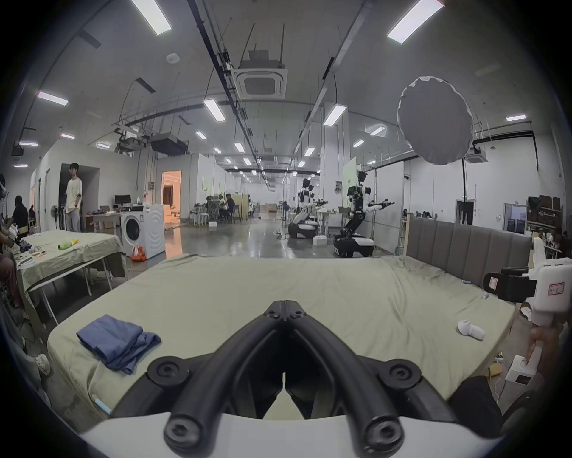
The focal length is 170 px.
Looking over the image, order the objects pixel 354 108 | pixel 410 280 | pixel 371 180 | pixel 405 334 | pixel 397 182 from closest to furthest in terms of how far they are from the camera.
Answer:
pixel 405 334 < pixel 410 280 < pixel 397 182 < pixel 371 180 < pixel 354 108

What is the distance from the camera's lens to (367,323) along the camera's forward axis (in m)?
0.471

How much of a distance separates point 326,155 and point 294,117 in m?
2.484

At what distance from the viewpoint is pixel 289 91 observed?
15.844 ft

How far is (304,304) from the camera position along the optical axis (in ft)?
2.005

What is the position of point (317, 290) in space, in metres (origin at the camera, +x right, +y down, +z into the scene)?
(0.143, 0.279, 0.736)

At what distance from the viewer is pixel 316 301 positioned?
0.639 meters

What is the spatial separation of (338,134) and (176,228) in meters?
7.210

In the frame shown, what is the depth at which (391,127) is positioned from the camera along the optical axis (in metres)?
6.148

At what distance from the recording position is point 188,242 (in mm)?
3531

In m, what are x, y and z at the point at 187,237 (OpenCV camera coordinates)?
(-2.588, 0.212, 3.972)

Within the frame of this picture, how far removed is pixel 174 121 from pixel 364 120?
8803 mm

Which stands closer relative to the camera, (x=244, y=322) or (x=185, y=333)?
(x=185, y=333)

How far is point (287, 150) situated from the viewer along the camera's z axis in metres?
8.821

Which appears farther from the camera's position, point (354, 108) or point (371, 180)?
point (354, 108)

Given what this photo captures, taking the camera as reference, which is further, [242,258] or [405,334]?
[242,258]

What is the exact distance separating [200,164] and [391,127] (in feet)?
29.756

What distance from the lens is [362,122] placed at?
6.348 m

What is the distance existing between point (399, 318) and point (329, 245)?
3.271 metres

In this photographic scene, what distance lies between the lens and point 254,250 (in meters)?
3.201

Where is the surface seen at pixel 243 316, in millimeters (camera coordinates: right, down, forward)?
(-143, 296, 516)

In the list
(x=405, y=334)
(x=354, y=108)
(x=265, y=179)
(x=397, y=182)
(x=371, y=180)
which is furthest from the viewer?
(x=265, y=179)

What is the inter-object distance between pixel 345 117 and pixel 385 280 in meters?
7.309
